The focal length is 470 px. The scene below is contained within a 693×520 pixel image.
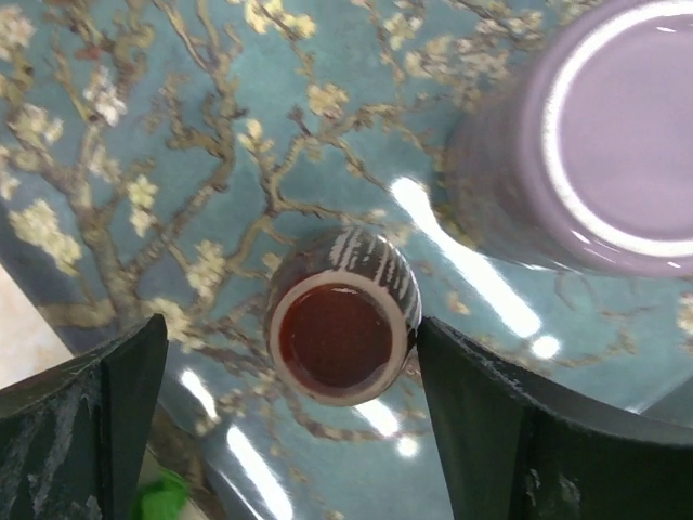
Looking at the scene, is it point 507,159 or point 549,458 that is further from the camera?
point 507,159

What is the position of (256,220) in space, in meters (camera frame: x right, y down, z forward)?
(-0.045, -0.019, 0.226)

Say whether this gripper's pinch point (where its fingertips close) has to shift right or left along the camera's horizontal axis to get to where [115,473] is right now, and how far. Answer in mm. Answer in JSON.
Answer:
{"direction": "left", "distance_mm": 35}

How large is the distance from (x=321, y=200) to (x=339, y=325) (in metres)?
0.10

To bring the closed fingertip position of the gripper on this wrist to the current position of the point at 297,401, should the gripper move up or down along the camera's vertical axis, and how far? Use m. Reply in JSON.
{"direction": "down", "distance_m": 0.049}

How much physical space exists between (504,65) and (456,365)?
162 mm

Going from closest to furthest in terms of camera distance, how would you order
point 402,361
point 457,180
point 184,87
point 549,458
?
1. point 549,458
2. point 402,361
3. point 457,180
4. point 184,87

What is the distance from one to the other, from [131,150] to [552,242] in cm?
19.4

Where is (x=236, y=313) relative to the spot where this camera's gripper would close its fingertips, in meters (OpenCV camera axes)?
(-0.038, 0.005, 0.082)

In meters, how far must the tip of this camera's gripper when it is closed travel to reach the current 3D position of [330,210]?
0.09

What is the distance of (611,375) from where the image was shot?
0.750 ft

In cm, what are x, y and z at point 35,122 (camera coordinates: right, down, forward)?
(-16.1, -7.1, 22.7)

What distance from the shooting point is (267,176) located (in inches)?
8.84

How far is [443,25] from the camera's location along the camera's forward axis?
22.0 cm

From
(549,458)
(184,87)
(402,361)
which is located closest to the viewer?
(549,458)

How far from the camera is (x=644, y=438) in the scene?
0.06 metres

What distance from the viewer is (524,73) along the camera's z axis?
0.15 meters

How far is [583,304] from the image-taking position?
22.6 cm

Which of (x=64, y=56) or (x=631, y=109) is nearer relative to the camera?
(x=631, y=109)

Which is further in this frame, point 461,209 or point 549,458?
point 461,209

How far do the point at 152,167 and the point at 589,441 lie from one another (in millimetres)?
219

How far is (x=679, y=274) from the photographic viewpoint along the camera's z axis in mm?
142

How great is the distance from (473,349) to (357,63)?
6.14 inches

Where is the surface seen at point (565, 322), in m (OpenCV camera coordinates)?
(0.101, 0.029, 0.227)

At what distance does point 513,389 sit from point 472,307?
0.14 m

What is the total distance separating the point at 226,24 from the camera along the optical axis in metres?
0.22

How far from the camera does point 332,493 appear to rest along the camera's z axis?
23.5cm
